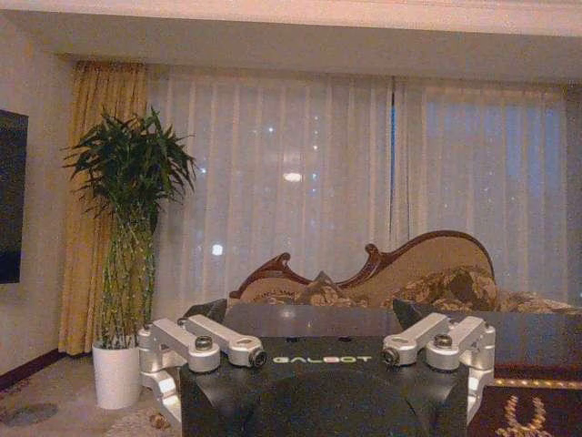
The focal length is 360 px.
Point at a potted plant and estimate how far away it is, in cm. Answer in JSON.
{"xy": [134, 163], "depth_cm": 210.6}
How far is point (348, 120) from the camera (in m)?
3.003
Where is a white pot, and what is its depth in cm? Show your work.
Position in the image: (118, 380)
Edge pixels: (115, 350), (120, 408)
Size in pixels = √((120 − 115)² + (408 − 350)²) = 58 px
Physical size ≈ 34.8 cm
Depth = focal length × physical size / size in pixels = 360 × 34.8 / 58 = 216.0 cm
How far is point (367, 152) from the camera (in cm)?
299.5
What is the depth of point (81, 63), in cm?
283.6
